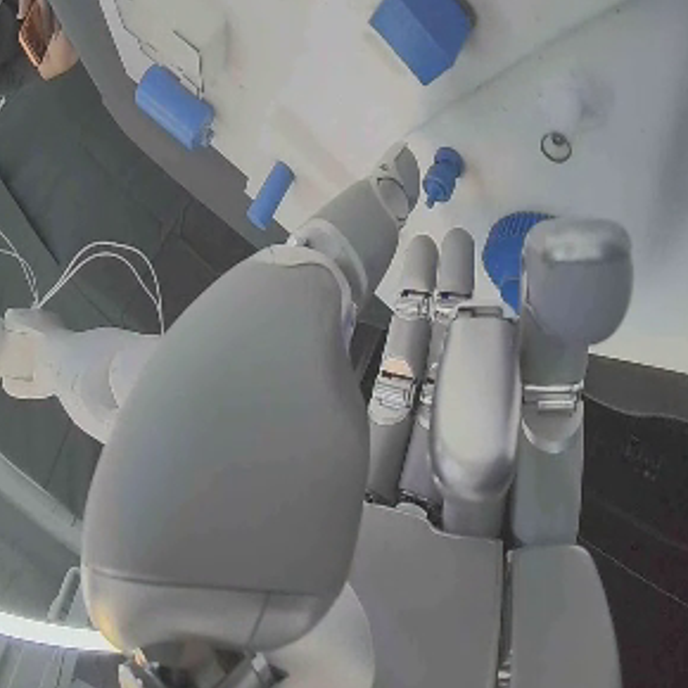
### Let me know the depth of the disc at column 511, row 250.
0.130 m

### Which is closer: pixel column 88, row 98, pixel column 587, row 107?
pixel column 587, row 107

### Depth of pixel column 551, row 110 from the viewer?
0.076 m

### What's the length of the vector from pixel column 435, row 103 to the disc at column 511, row 250?
0.063 m

### How far into the scene is pixel column 589, row 205, counting from the camera?
0.095 m

### depth check: pixel column 435, row 103 vs pixel column 207, row 259, which is farther
pixel column 207, row 259

